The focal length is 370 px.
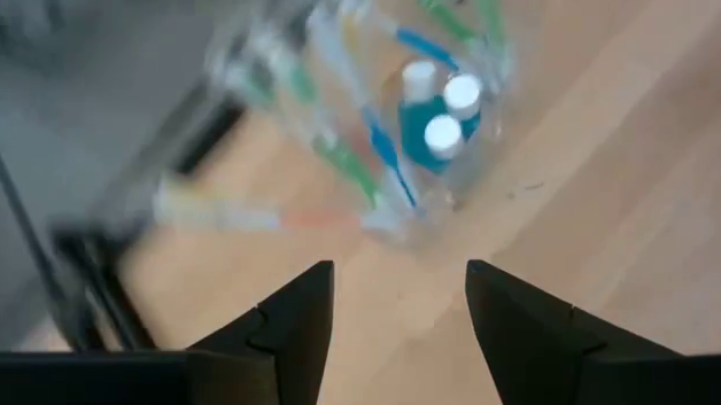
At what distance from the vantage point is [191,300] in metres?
0.409

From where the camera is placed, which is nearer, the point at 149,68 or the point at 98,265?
the point at 98,265

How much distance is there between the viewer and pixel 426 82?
0.251m

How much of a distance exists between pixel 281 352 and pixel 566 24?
35.1 cm

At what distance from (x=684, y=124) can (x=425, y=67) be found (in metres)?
0.189

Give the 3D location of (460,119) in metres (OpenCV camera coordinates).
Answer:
(0.063, -0.051, 0.232)

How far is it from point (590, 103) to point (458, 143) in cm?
13.6

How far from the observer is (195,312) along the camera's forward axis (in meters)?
0.403

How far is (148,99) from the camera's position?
1794mm

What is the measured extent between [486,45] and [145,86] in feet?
6.339

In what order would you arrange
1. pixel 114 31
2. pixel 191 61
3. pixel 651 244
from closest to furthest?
pixel 651 244 < pixel 191 61 < pixel 114 31

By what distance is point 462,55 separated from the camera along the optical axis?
33.8cm

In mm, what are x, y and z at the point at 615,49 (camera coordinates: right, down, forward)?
(199, -119, 287)

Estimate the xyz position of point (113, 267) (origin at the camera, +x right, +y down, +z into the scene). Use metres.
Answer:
(-0.314, 0.083, 0.470)

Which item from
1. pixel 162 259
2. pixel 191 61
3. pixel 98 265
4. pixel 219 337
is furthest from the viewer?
pixel 191 61

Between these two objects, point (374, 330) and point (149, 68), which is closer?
point (374, 330)

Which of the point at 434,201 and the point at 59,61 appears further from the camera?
the point at 59,61

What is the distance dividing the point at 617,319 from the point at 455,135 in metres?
0.172

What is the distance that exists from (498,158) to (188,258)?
346mm

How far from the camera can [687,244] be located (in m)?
0.245

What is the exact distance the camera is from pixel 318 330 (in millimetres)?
86

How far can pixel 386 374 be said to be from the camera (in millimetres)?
308

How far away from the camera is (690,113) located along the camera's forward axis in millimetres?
259
